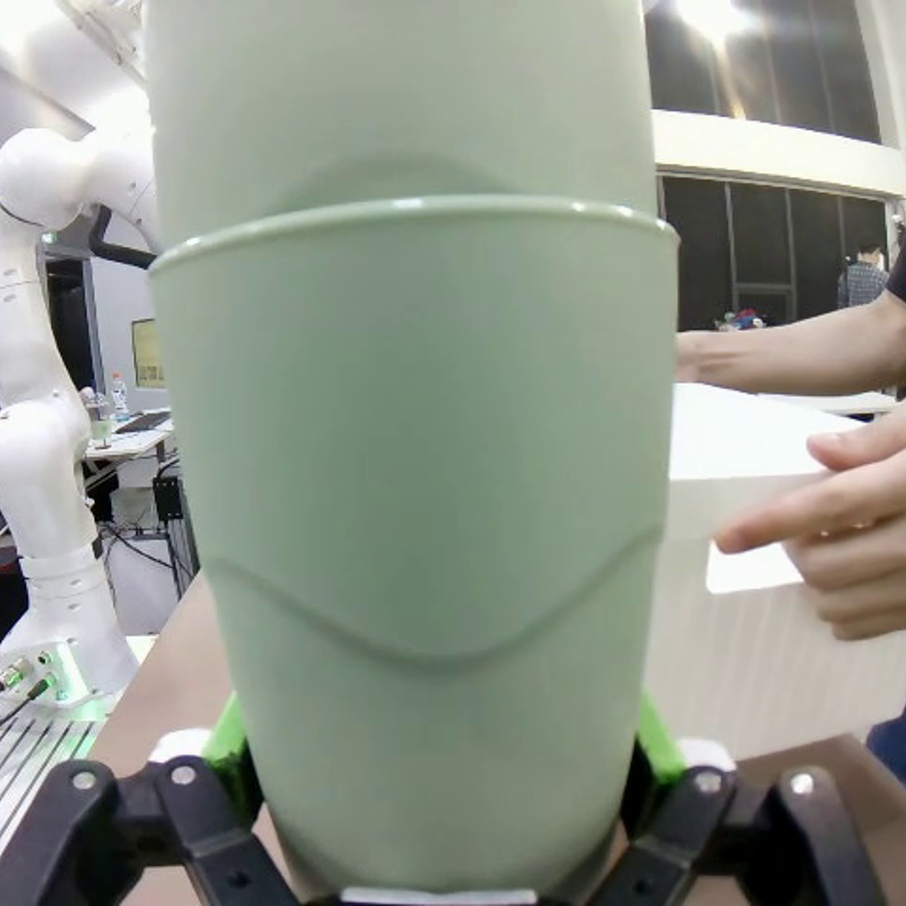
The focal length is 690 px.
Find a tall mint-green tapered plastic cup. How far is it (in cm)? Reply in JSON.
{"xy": [421, 385], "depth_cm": 6.6}
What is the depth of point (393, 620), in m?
0.07
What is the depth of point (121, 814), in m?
0.09
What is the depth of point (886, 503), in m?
0.20
